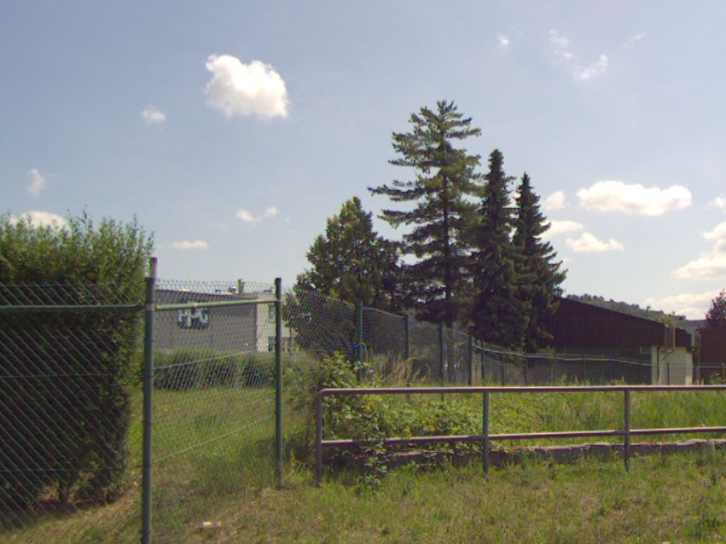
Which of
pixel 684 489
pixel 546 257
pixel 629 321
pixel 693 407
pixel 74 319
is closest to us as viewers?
pixel 74 319

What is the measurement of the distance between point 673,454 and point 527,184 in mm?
45788

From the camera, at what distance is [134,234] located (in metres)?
7.99

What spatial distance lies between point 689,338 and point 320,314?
76.5 feet

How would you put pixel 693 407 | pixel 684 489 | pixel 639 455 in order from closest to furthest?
1. pixel 684 489
2. pixel 639 455
3. pixel 693 407

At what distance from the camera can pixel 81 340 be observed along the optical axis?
772 cm

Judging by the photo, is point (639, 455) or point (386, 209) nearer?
point (639, 455)

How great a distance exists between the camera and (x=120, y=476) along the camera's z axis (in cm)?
806

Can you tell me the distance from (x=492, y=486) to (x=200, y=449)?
10.9 feet

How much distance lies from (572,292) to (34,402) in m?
46.8

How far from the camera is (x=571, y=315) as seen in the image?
5160 centimetres

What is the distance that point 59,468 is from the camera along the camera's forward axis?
25.9 feet

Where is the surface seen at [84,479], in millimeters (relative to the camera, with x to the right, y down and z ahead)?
(-2571, 1863, 7936)

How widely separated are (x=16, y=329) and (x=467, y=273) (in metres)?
43.1

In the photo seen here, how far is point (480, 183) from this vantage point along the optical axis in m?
51.1

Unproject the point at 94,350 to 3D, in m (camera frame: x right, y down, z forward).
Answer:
(-2.40, 0.68, 7.78)

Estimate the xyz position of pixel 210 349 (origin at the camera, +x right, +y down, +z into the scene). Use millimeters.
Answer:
(-6685, 3331, 37905)

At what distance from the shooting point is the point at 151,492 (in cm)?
793

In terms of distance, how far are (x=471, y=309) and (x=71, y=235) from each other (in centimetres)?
4423

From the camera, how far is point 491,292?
48.5 m

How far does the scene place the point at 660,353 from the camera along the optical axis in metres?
52.1

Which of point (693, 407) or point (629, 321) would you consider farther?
point (629, 321)

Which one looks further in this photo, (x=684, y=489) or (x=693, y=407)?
(x=693, y=407)
